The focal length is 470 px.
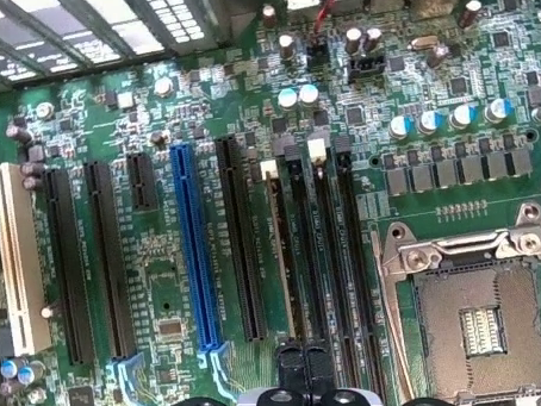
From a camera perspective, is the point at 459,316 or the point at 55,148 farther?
the point at 55,148

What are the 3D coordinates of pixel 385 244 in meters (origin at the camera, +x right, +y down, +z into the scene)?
(0.050, 0.018, 0.203)

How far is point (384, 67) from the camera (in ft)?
0.659

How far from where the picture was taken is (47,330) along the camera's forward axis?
0.696 ft

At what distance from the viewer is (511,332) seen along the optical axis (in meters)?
0.196

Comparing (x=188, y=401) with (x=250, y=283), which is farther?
(x=250, y=283)

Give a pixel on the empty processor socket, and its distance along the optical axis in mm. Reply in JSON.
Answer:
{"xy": [479, 324], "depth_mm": 198}

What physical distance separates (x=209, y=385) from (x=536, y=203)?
0.164 meters

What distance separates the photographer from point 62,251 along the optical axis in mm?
208

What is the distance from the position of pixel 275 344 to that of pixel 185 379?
0.045m

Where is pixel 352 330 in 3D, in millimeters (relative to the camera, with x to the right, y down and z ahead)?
(35, 55, 201)

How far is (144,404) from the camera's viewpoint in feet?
0.688

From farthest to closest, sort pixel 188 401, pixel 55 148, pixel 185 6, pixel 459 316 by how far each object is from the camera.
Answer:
pixel 55 148
pixel 459 316
pixel 185 6
pixel 188 401

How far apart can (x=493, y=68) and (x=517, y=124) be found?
2.6 centimetres

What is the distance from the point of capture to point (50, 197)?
209 millimetres

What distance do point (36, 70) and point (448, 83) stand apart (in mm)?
184

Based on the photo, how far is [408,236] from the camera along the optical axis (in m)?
0.203

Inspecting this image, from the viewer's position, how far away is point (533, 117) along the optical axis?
203 mm
